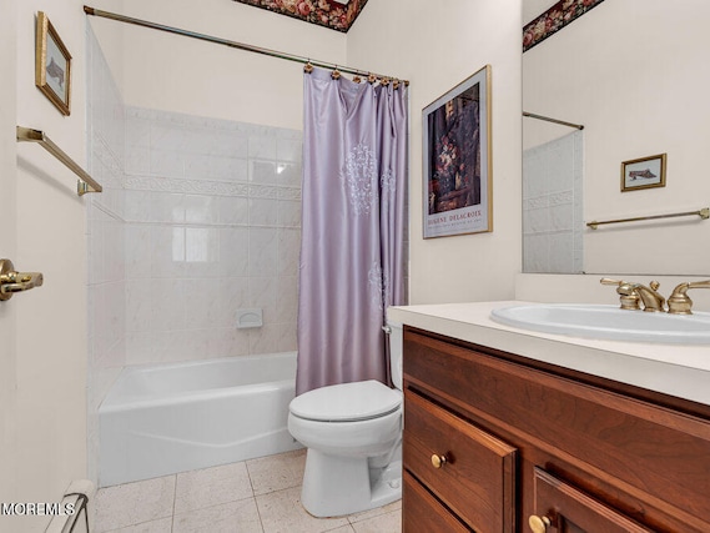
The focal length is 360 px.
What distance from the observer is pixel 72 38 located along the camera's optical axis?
131 cm

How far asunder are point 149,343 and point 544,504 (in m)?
2.23

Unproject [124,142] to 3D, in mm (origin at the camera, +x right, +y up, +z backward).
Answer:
(-1366, 730, -2093)

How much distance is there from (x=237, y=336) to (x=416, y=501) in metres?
1.78

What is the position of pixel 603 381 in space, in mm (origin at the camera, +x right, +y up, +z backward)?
(334, -154, -485)

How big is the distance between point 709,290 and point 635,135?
0.44 meters

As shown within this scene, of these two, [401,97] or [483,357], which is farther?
[401,97]

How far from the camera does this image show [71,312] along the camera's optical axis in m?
1.25

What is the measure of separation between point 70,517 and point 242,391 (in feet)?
2.58

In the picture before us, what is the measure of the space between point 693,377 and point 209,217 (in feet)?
7.72

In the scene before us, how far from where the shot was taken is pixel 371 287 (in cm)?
182

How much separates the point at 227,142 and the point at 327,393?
174 centimetres

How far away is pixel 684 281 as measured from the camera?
33.5 inches

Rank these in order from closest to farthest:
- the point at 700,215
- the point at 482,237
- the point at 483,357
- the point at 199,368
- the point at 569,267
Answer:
the point at 483,357 → the point at 700,215 → the point at 569,267 → the point at 482,237 → the point at 199,368

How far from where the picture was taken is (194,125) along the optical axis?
7.43 feet

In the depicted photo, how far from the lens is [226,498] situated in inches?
58.6

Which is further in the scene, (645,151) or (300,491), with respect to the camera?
(300,491)

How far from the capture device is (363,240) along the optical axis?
5.95 ft

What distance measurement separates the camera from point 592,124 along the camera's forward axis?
1.08 meters

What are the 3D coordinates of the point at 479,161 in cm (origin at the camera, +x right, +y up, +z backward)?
(50, 43, -146)

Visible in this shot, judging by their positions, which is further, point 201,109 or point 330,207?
point 201,109

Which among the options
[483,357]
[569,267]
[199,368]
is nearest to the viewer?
[483,357]

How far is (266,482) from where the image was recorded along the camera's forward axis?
1.60 metres
